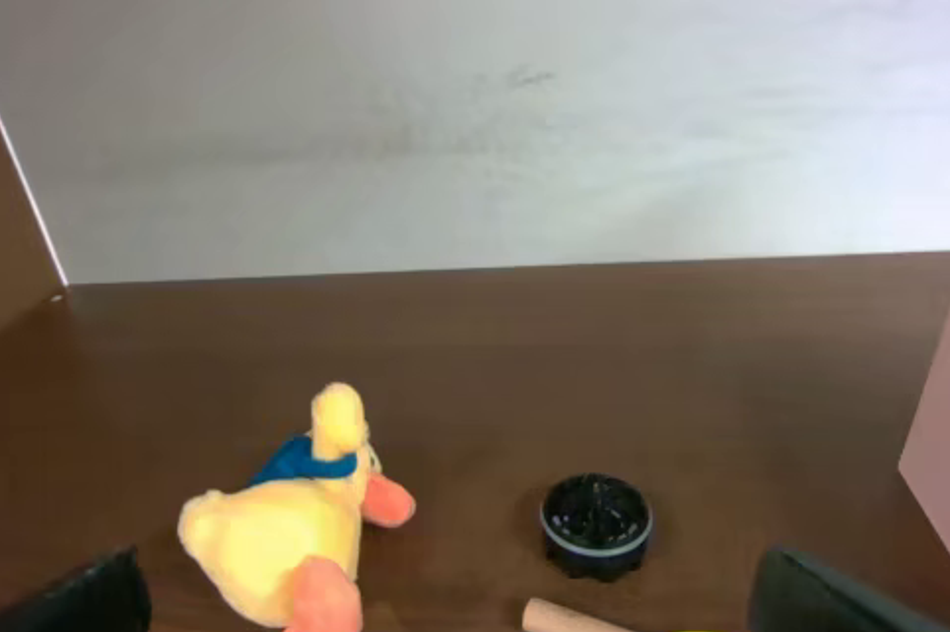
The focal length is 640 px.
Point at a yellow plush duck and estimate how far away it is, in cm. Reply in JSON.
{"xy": [269, 538], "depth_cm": 26.7}
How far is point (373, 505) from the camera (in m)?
0.329
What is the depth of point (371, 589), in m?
0.310
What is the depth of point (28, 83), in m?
0.608
